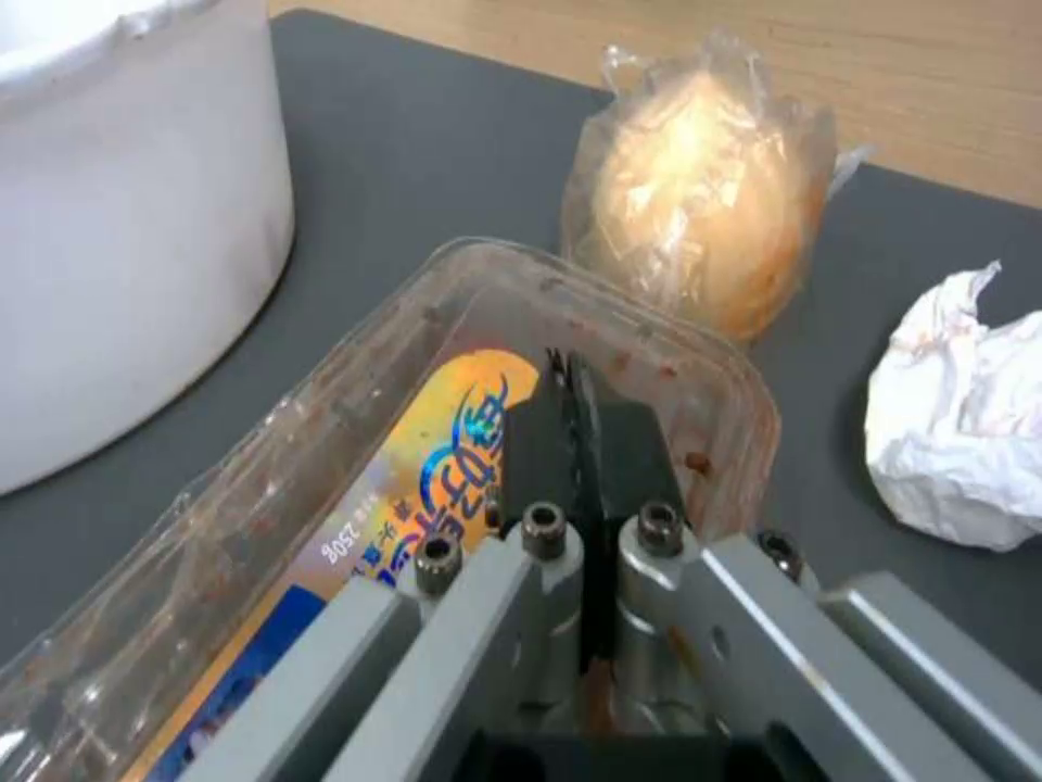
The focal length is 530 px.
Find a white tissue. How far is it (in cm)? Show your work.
Pixel: (953, 421)
Endpoints: (953, 275), (953, 541)
Size in pixels = 541 − 275 = 266 px
Actual size ≈ 7.4 cm
Depth = focal length × actual size ÷ size in pixels = 530 × 7.4 ÷ 266 = 14.7 cm
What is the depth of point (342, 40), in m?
0.387
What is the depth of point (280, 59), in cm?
36.9
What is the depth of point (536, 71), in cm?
33.8
